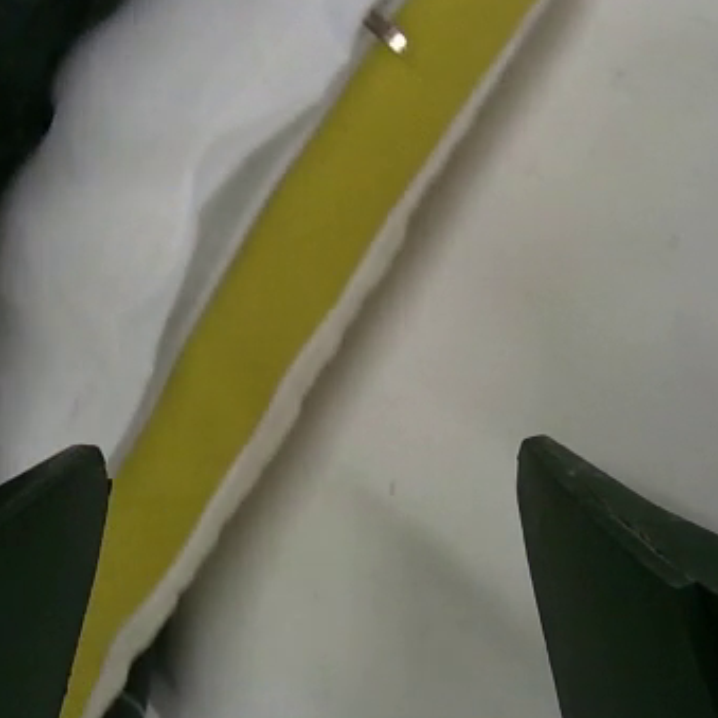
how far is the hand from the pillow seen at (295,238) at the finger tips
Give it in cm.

5.8

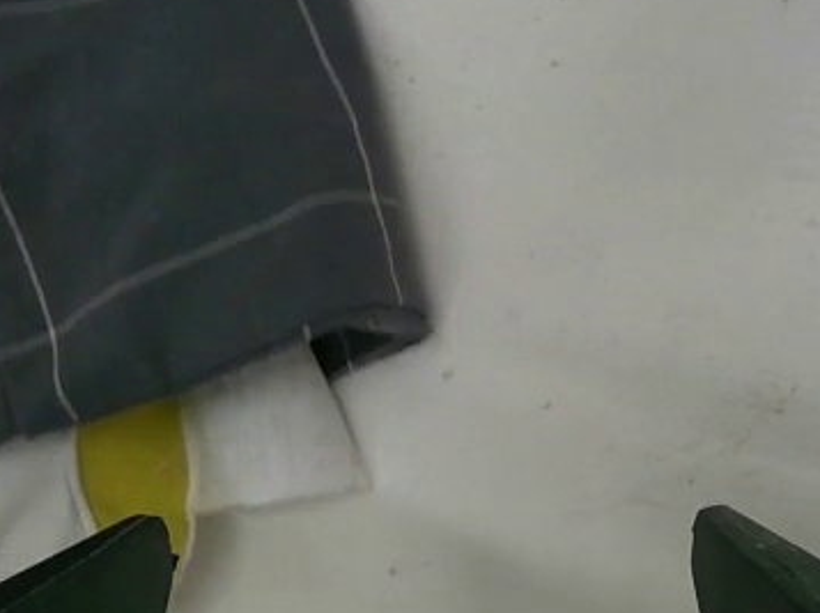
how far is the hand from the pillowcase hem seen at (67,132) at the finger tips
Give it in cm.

19.1

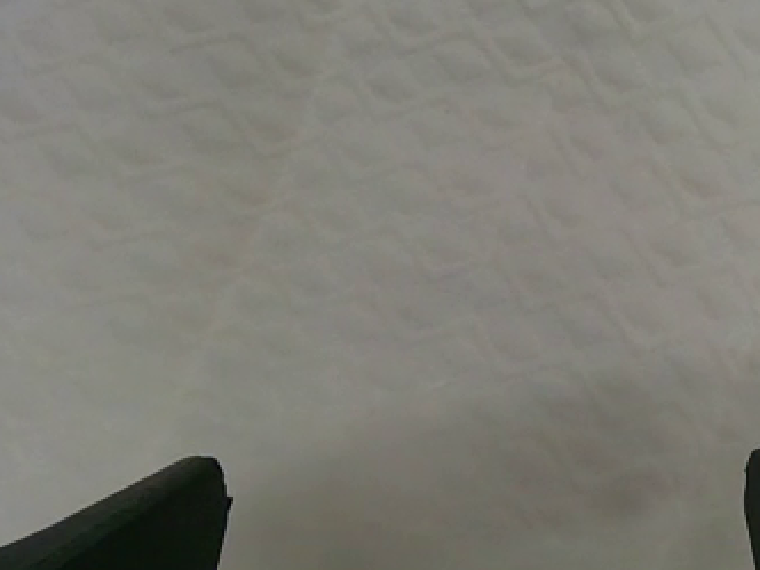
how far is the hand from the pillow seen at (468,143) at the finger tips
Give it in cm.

8.9

